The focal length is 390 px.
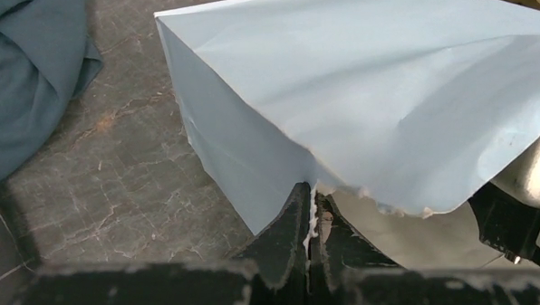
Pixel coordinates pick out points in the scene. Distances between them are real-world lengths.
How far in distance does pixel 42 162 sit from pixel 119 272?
13.06 inches

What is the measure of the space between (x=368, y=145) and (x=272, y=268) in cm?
7.1

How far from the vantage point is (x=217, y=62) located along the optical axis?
0.19 meters

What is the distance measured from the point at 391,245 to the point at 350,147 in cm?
24.2

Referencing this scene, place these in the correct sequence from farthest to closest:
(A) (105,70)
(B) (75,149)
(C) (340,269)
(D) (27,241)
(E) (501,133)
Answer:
(A) (105,70)
(B) (75,149)
(D) (27,241)
(E) (501,133)
(C) (340,269)

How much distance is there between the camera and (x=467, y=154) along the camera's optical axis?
0.355 ft

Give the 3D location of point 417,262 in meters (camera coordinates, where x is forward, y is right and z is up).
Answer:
(0.344, 0.134, -0.100)

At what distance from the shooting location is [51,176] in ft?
1.06

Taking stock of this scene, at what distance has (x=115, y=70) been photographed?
0.36 metres

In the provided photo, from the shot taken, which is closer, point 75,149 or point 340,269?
point 340,269

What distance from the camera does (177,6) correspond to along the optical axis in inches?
15.32

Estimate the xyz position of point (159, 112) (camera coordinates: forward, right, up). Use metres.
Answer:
(0.353, -0.095, 0.035)

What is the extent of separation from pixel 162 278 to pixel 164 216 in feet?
1.00

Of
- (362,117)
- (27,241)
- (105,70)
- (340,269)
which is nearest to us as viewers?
(340,269)

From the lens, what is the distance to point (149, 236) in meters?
0.32

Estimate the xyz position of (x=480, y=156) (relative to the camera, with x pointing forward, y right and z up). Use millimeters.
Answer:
(106, 60, -1)

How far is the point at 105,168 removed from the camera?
0.33 metres

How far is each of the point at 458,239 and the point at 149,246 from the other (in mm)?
274

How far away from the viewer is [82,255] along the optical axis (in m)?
0.31

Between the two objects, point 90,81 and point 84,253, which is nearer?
point 84,253

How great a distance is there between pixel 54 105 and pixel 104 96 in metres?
0.05

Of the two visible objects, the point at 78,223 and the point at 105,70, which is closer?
the point at 78,223

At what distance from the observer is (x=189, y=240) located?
1.064ft
